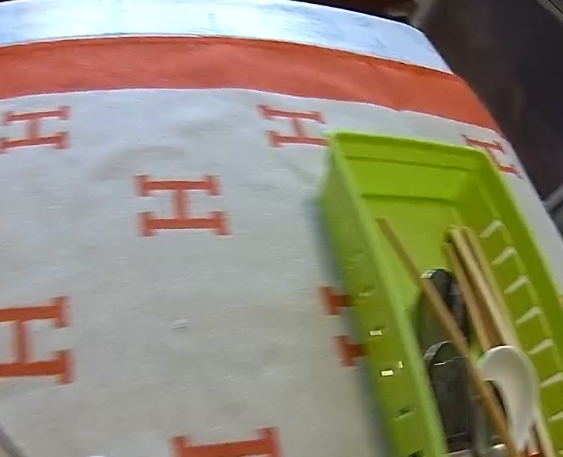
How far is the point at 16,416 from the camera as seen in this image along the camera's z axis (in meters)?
0.170

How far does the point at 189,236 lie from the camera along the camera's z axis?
24.9 cm

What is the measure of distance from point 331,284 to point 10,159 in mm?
204

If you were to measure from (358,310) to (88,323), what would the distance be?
134 mm

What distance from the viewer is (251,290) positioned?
23.7 cm

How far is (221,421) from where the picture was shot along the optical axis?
0.193 m

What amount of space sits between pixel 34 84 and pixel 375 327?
0.282 m

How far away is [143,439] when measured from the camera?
0.179m

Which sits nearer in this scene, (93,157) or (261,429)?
(261,429)

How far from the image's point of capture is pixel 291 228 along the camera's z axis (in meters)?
0.268

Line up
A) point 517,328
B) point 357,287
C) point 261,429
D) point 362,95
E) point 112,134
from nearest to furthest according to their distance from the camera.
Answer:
point 261,429, point 357,287, point 517,328, point 112,134, point 362,95

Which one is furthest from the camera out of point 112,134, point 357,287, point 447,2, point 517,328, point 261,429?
point 447,2

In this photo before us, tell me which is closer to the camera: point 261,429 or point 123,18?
point 261,429

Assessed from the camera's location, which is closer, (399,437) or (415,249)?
(399,437)

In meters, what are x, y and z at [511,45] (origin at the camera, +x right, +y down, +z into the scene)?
(0.411, -0.355, 0.747)

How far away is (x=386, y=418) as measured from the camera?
210 mm

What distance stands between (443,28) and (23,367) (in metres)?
0.999

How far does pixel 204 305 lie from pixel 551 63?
734 millimetres

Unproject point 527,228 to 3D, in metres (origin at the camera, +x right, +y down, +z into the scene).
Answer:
(0.146, -0.008, 0.259)

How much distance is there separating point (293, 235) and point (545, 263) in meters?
0.148

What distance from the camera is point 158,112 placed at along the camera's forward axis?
304 mm

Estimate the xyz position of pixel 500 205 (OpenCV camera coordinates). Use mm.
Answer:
(138, -21, 280)

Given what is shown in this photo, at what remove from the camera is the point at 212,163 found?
285mm
